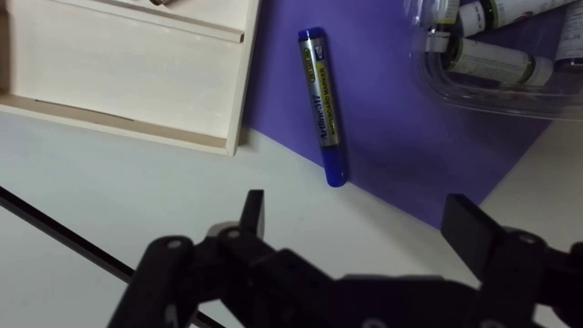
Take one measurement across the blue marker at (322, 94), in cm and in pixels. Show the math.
True size ≈ 12.7 cm
Edge pixels: (309, 28), (340, 186)
Apparent size = √((340 - 309)² + (186 - 28)²) = 161 px
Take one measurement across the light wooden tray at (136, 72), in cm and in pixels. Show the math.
True size ≈ 18.7 cm
Edge pixels: (10, 39), (246, 78)
Apparent size = √((246 - 10)² + (78 - 39)²) = 239 px
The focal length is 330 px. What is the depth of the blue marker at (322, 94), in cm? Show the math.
Depth = focal length × true size / apparent size = 330 × 12.7 / 161 = 26.0 cm
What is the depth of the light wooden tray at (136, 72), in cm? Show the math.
Depth = focal length × true size / apparent size = 330 × 18.7 / 239 = 25.8 cm
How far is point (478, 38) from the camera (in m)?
0.253
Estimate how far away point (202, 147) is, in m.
0.261
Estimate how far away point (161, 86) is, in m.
0.269
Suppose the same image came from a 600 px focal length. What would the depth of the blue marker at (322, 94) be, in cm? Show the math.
Depth = focal length × true size / apparent size = 600 × 12.7 / 161 = 47.3 cm
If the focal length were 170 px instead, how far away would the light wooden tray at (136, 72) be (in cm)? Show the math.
Depth = focal length × true size / apparent size = 170 × 18.7 / 239 = 13.3 cm
